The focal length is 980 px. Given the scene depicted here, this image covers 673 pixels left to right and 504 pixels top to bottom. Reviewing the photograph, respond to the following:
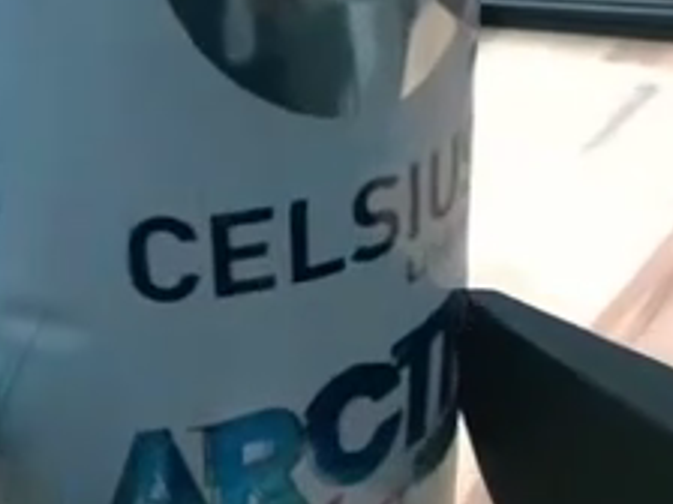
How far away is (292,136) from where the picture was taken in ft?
0.26

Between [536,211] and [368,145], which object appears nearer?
[368,145]

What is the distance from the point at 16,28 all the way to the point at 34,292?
0.02 meters

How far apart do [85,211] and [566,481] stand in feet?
0.16

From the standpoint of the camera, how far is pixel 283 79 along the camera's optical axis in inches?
3.01

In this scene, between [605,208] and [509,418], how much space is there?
48.0 cm

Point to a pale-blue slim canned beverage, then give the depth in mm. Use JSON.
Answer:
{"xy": [184, 211], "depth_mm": 79}

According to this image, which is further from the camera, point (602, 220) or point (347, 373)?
point (602, 220)

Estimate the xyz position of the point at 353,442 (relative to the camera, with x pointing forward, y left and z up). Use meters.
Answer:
(0.096, -0.001, -0.018)

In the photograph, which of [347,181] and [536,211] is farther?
[536,211]

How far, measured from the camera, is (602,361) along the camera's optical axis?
0.09m

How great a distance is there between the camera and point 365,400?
94 mm

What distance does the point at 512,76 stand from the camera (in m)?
0.69

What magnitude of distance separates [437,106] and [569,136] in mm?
550

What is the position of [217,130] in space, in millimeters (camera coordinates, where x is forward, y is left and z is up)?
(76, 9, 10)

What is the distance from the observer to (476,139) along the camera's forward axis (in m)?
0.64

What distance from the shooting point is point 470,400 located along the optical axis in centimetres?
10.8

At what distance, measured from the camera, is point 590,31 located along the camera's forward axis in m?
0.71
